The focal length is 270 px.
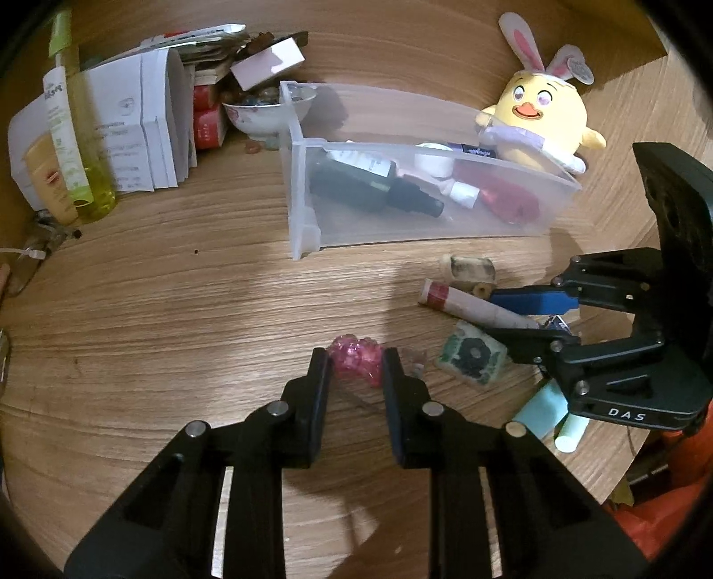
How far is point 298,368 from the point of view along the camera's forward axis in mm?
128

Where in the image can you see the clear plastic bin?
(428,232)

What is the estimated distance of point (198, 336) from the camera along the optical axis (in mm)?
127

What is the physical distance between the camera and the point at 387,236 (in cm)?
18.3

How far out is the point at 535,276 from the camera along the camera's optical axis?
0.654 feet

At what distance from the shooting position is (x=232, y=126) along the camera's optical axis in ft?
0.883

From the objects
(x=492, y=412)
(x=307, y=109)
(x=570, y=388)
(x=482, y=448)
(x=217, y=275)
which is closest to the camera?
(x=482, y=448)

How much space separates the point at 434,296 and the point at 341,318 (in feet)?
0.183

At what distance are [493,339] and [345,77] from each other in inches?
14.14

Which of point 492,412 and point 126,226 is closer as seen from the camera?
point 492,412

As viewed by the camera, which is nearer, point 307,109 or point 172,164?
point 172,164

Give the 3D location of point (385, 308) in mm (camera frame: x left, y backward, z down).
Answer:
(-17, -157, 12)

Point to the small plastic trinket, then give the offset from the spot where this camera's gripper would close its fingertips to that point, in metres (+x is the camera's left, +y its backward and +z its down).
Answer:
(357,361), offset (-0.001, 0.003, 0.000)

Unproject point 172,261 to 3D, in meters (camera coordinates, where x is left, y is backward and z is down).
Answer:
(0.123, -0.153, -0.018)

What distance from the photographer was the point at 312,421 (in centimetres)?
7.7

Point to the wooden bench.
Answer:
(179, 311)

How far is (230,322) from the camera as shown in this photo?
136 mm

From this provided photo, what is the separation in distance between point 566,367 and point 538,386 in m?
0.048

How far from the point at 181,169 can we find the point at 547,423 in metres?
0.336

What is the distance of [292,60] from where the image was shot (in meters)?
0.204
